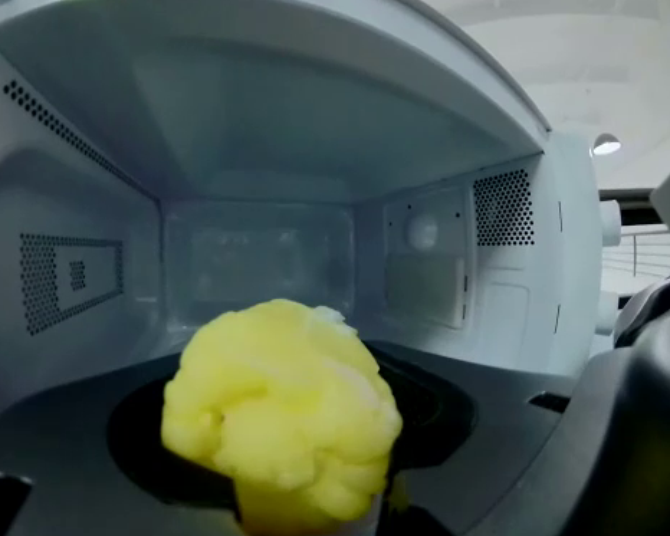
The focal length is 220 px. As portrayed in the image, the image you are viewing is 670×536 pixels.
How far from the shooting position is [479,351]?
0.612 feet

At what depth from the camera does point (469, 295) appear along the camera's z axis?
0.667ft

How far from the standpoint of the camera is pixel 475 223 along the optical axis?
0.194 m

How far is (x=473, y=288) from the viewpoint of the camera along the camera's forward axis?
199 millimetres

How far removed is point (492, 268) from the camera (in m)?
0.182

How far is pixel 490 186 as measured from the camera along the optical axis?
0.175 meters

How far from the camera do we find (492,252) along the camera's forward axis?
18.2 centimetres
